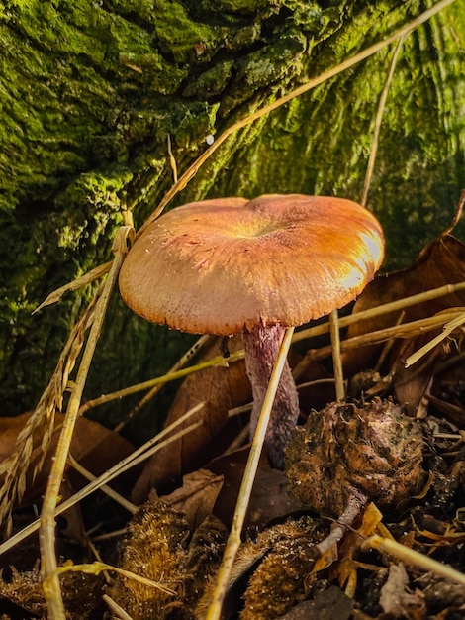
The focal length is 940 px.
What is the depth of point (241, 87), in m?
0.19
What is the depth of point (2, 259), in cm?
19.4
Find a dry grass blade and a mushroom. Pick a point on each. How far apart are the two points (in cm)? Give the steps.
Dry grass blade: at (65, 441), depth ~ 16.6 cm
Mushroom: at (254, 277), depth ~ 15.7 cm
Offset in the image plane ~ 4.4 cm
Depth offset = 16.6 - 15.7 = 0.9 cm
Straight-line distance = sqrt(offset in the image plane**2 + depth offset**2) = sqrt(4.4**2 + 0.9**2) = 4.5 cm
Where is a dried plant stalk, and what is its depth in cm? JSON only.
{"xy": [247, 483], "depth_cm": 15.9}
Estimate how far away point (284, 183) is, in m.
0.22
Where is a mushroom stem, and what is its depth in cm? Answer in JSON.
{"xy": [259, 382], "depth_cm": 19.0}
